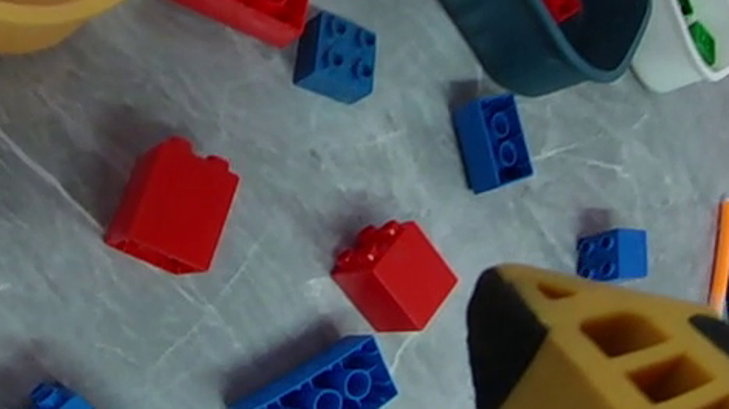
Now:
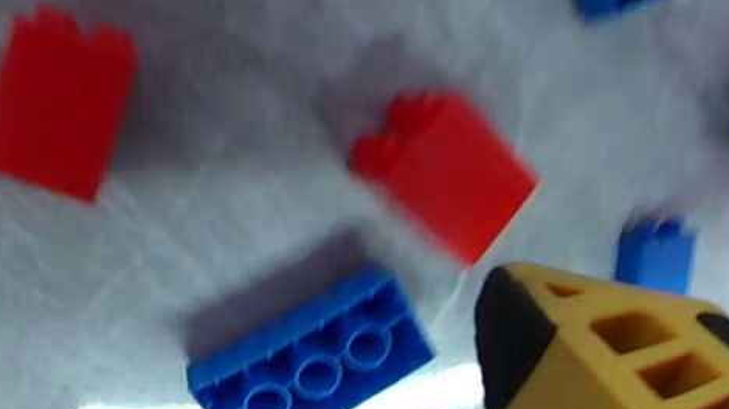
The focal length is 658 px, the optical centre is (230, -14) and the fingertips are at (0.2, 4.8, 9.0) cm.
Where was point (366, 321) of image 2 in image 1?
[354, 368]
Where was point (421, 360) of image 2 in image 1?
[388, 396]
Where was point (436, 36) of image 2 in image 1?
[384, 196]
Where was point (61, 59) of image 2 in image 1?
[187, 173]
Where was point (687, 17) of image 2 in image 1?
[540, 197]
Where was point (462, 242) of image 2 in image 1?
[413, 316]
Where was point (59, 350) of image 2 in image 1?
[130, 398]
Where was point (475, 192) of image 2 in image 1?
[423, 283]
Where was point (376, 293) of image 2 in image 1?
[361, 348]
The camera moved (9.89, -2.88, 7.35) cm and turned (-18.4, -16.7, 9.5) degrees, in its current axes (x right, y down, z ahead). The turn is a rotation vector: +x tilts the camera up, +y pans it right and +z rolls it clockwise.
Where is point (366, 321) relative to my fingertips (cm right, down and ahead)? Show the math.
In image 1: (354, 368)
Lens distortion: too large to triangulate
Estimated depth ≈ 15.9 cm
Right of the camera ≈ 3.7 cm
Down from the camera ≈ 9.2 cm
From the fingertips = (right, down, depth) − fingertips = (3.7, 9.2, 15.9) − (0.2, 4.8, 9.0) = (3.5, 4.4, 6.9) cm
Between the fingers? no
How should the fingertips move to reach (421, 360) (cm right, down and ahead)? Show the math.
In image 1: (388, 396)
Lens distortion: too large to triangulate
Estimated depth ≈ 15.6 cm
Right of the camera ≈ 5.4 cm
Down from the camera ≈ 10.6 cm
From the fingertips = (right, down, depth) − fingertips = (5.4, 10.6, 15.6) − (0.2, 4.8, 9.0) = (5.2, 5.8, 6.6) cm
Between the fingers? no
